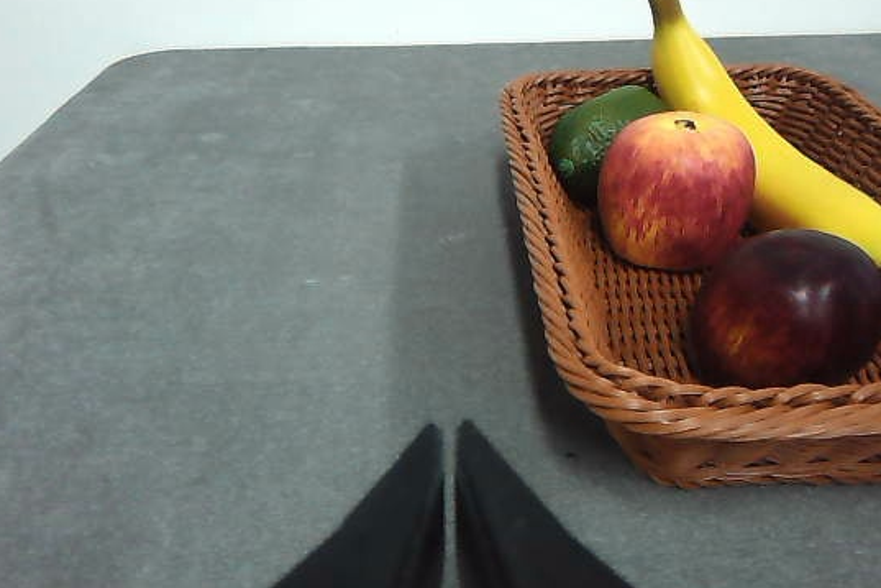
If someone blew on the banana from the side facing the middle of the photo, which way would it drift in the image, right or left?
Right
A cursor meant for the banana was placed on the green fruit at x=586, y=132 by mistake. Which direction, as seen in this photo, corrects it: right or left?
Right
